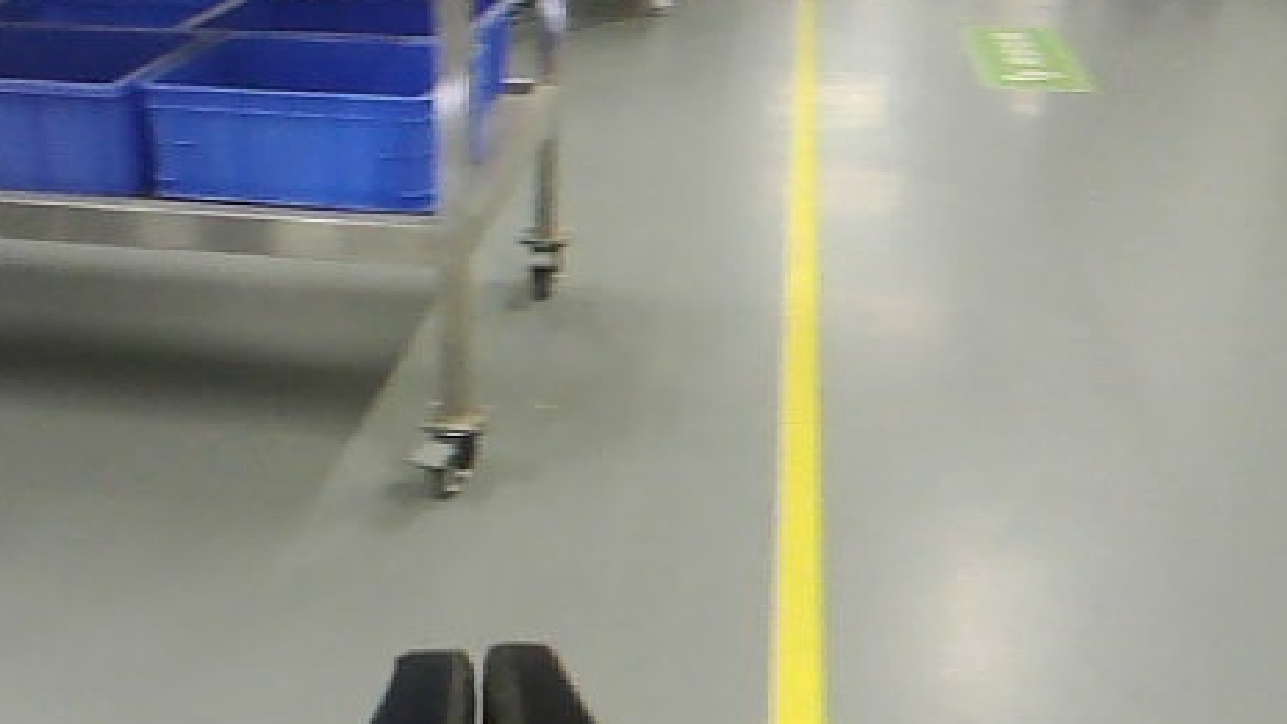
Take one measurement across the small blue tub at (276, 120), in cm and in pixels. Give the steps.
Physical size ~ 40.7 cm
Opposite edges: (147, 116), (432, 127)
Size in the image = sqrt((432 - 147)**2 + (127 - 116)**2) = 285 px
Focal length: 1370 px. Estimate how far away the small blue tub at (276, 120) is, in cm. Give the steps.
Depth = focal length * physical size / size in the image = 1370 * 40.7 / 285 = 195.6 cm
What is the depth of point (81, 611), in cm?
152.0
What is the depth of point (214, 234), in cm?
160.7
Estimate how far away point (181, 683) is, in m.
1.41
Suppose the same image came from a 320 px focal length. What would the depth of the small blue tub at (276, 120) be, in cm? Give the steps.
Depth = focal length * physical size / size in the image = 320 * 40.7 / 285 = 45.7 cm
